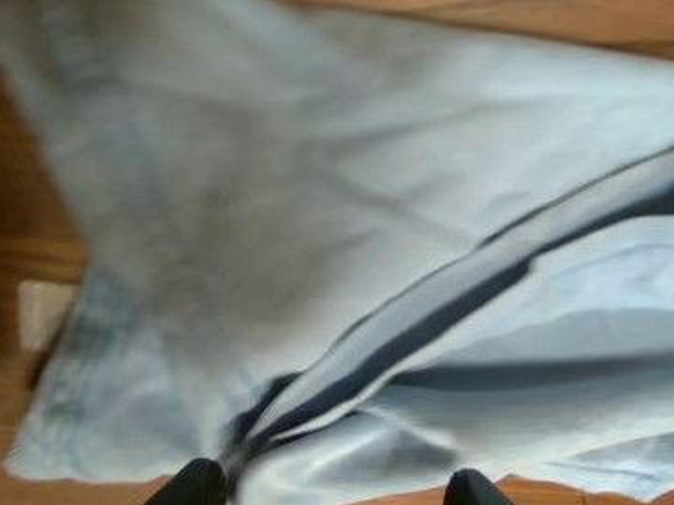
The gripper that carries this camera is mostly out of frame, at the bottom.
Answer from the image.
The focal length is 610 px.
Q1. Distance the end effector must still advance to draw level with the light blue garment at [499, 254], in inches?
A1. 3.6 in

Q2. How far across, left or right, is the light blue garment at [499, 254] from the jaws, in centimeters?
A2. right 4.8 cm

